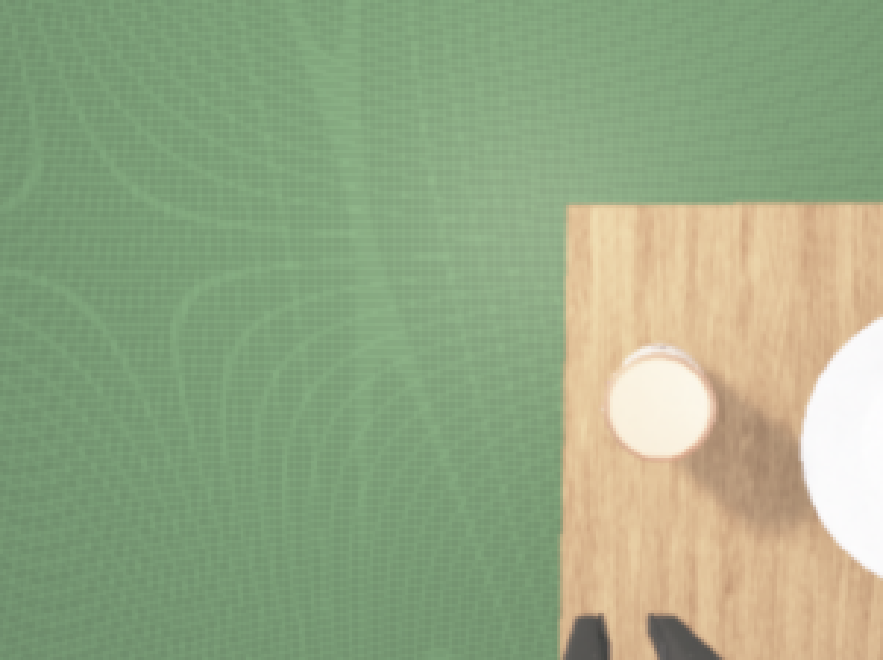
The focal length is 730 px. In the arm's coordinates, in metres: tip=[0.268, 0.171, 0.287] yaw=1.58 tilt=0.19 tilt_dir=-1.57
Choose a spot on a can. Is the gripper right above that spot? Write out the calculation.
Can: pixel (658, 406)
Spot straight below the gripper: (650, 423)
Error right in the picture ≈ 0.004 m
Error up in the picture ≈ 0.010 m
Picture right, in the arm's axes = (cos(yaw), sin(yaw)) = (cos(1.58), sin(1.58)) = (-0.009, 1.000)
Picture up, in the arm's axes = (-sin(yaw), cos(yaw)) = (-1.000, -0.009)
Move = error right × picture right + error up × picture up = 0.004 × (-0.009, 1.000) + 0.010 × (-1.000, -0.009) = (-0.010, 0.004) m
Goal = tip + move = (0.268, 0.171) + (-0.010, 0.004) = (0.258, 0.175) m
Length of the move = √((-0.010)² + 0.004²) = 0.011 m
Lined up (within 0.02 m)? 0.011 < 0.02, so yes
